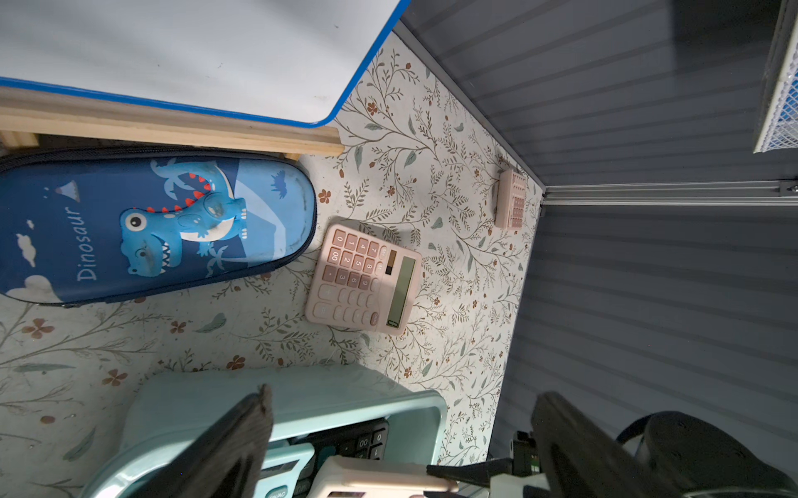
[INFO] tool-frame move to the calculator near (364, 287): 1.8 in left / 4.9 in down / 9.8 in forward
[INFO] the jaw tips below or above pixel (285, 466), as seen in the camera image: Above
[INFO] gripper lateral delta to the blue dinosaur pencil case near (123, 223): 8.0 in left
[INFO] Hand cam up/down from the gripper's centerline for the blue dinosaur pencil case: Up
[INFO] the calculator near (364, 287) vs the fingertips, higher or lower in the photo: Higher
